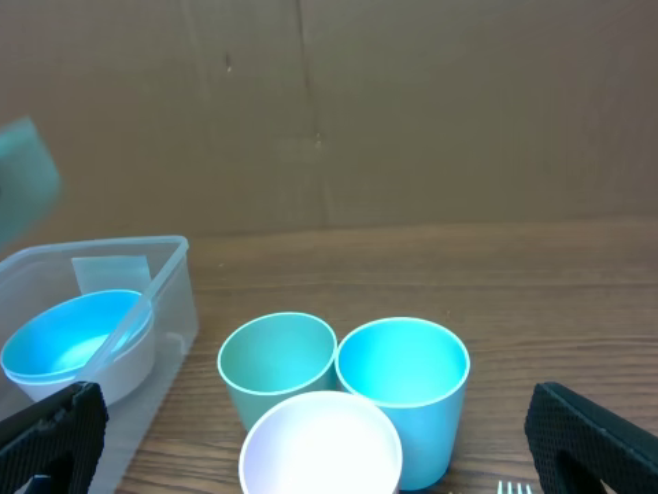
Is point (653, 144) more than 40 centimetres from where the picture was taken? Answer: Yes.
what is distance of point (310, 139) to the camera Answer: I'd estimate 58.2 centimetres.
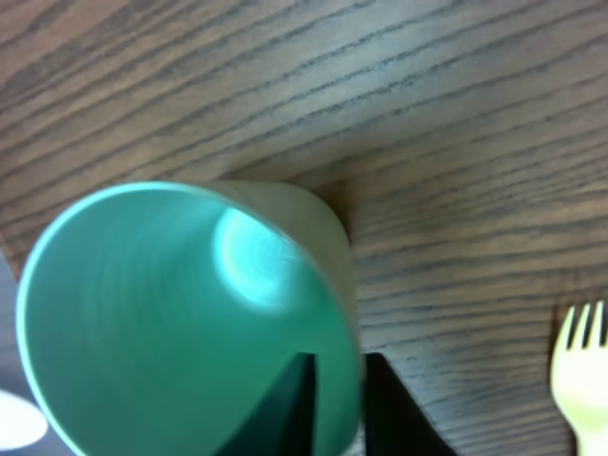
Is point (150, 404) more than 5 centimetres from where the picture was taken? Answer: Yes.
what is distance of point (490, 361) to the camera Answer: I'd estimate 16.2 centimetres.
